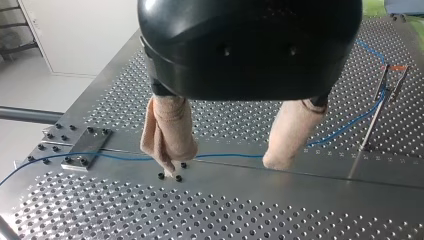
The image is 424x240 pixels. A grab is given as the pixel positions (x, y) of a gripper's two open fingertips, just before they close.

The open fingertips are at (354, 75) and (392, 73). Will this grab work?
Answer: No

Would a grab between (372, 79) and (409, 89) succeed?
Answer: Yes

